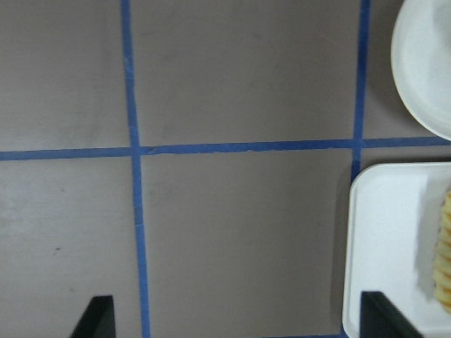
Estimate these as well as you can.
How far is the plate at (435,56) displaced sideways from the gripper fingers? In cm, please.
right: 22cm
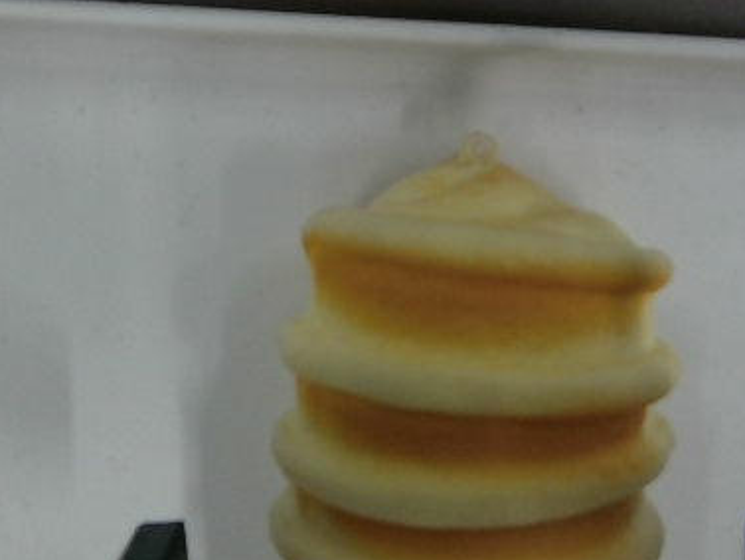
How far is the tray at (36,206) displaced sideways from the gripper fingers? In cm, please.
left: 7cm
